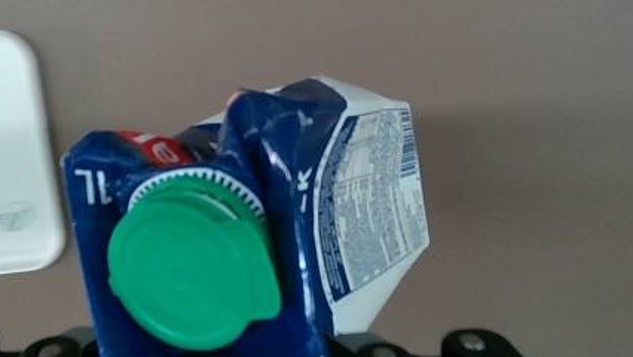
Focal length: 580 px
Tell me how wide the green cap is.
=> 1.1 inches wide.
I want to know how far the green cap is from the camera.
=> Close to 3.7 inches.
